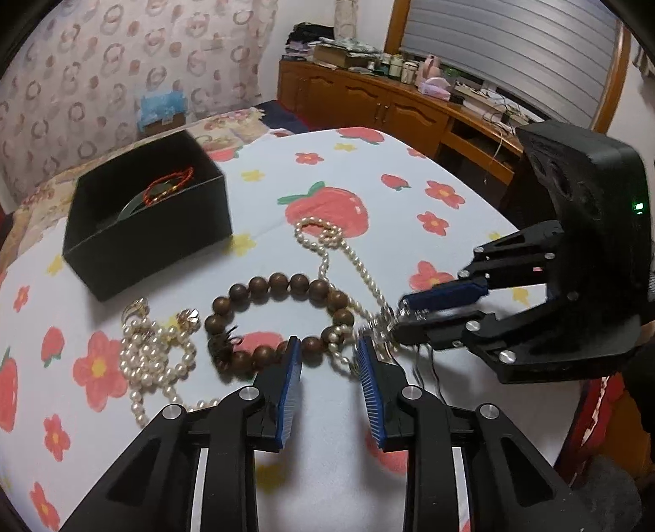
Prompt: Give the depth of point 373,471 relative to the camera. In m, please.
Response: 0.106 metres

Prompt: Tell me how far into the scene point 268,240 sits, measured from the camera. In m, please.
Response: 0.203 metres

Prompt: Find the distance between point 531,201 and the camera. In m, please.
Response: 0.582 metres

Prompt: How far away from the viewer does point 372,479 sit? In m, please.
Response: 0.103 metres

